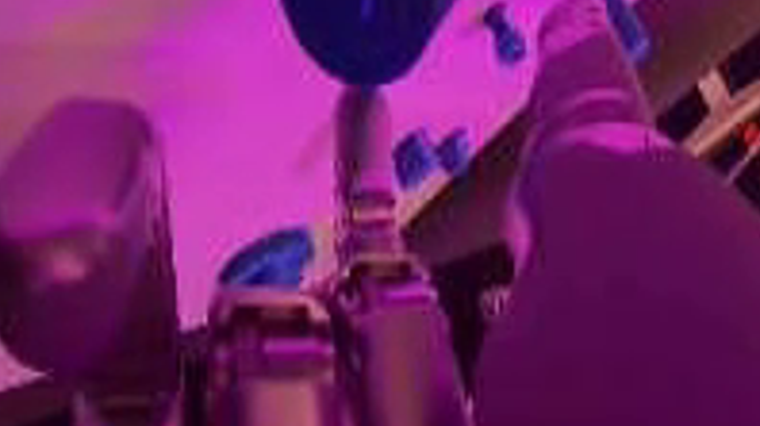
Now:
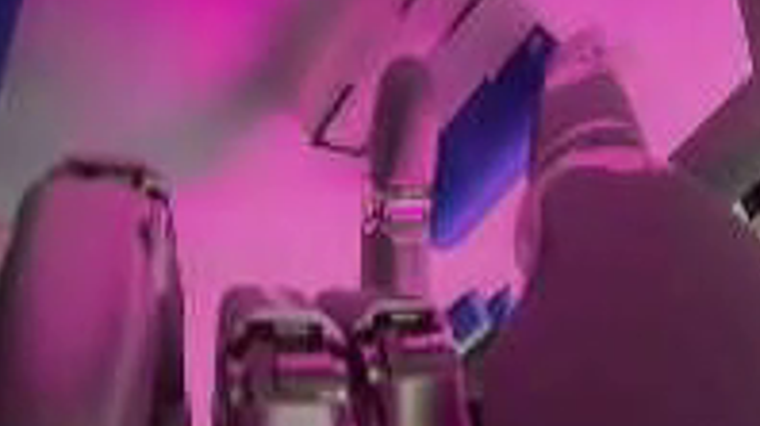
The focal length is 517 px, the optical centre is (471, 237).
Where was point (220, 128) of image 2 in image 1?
out of view
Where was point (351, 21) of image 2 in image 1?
out of view
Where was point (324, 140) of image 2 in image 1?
out of view
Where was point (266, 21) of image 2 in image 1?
out of view
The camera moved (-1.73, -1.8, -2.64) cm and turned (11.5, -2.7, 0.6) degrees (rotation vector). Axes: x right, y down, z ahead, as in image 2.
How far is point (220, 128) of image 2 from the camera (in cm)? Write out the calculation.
Match in image 1: out of view, so can't triangulate
Depth ≈ 12.6 cm
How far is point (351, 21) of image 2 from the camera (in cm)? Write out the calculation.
Match in image 1: out of view, so can't triangulate
Depth ≈ 12.6 cm
